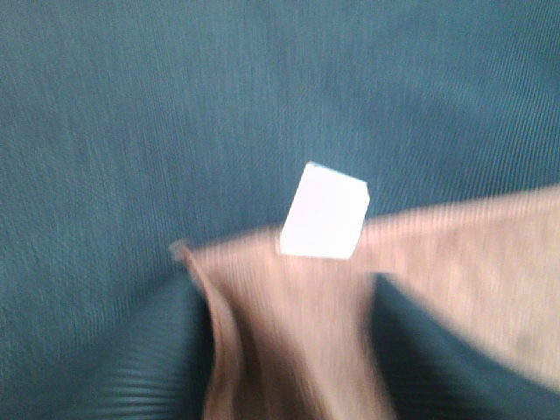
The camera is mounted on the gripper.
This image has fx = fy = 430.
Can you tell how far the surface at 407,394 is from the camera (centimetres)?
8.4 centimetres

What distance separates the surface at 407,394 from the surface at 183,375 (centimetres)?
5.1 centimetres

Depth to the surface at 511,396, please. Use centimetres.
6.4 centimetres

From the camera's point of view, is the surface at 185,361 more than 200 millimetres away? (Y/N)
N

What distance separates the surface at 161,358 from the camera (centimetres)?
8.6 centimetres

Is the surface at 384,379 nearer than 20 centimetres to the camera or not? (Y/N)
Y

